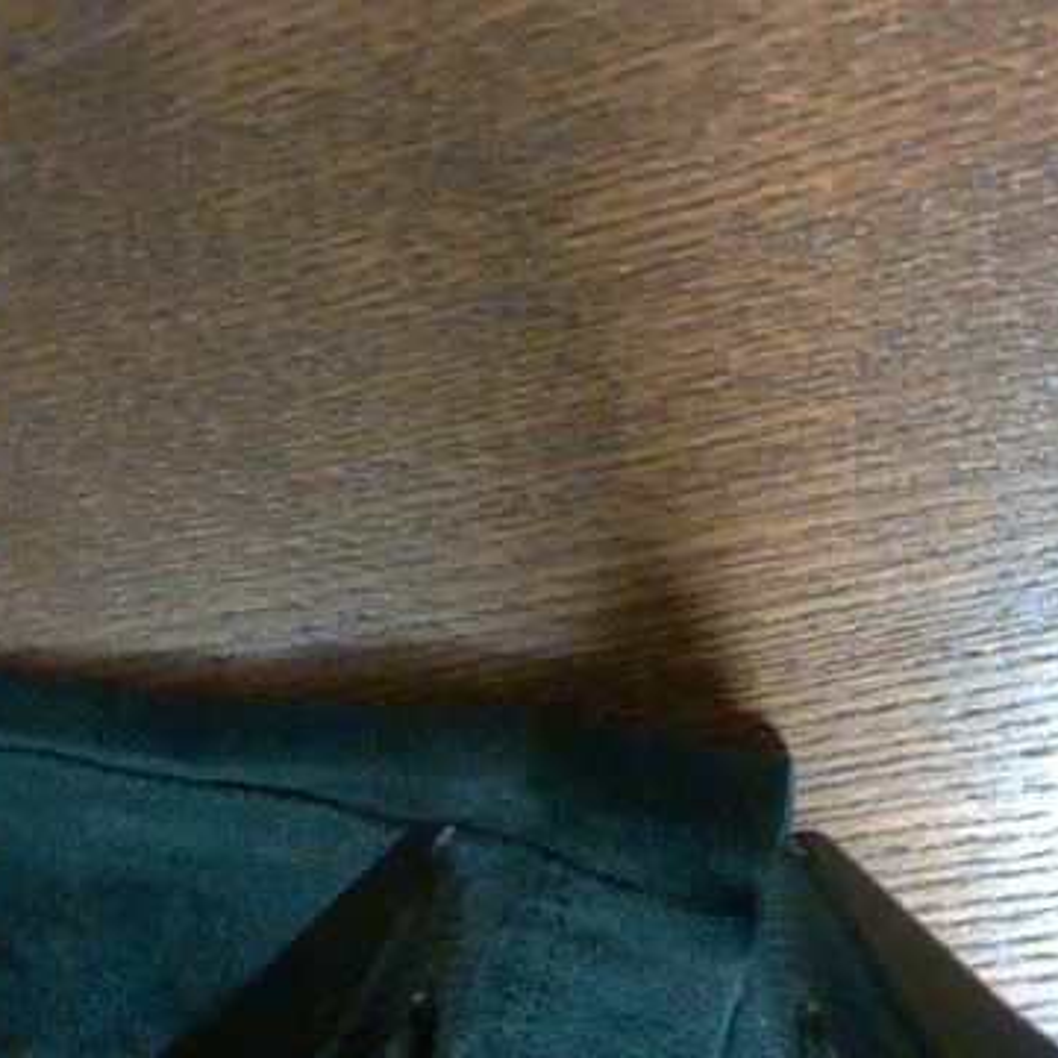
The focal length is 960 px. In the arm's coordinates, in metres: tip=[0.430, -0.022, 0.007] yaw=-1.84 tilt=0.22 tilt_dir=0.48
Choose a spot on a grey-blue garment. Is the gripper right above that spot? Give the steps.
Grey-blue garment: at (10, 862)
Going straight down, the gripper lands at: (624, 818)
Gap right in the image ≈ -0.081 m
Gap up in the image ≈ -0.016 m
Image right, in the arm's axes = (cos(yaw), sin(yaw)) = (cos(-1.84), sin(-1.84)) = (-0.266, -0.964)
Image up, in the arm's axes = (-sin(yaw), cos(yaw)) = (0.964, -0.266)
Move = gap right × image right + gap up × image up = -0.081 × (-0.266, -0.964) + (-0.016) × (0.964, -0.266) = (0.006, 0.082) m
Target = tip + move = (0.430, -0.022) + (0.006, 0.082) = (0.436, 0.060) m
Distance to move = √(0.006² + 0.082²) = 0.082 m
Lined up (within 0.02 m)? 0.082 ≥ 0.02, so no
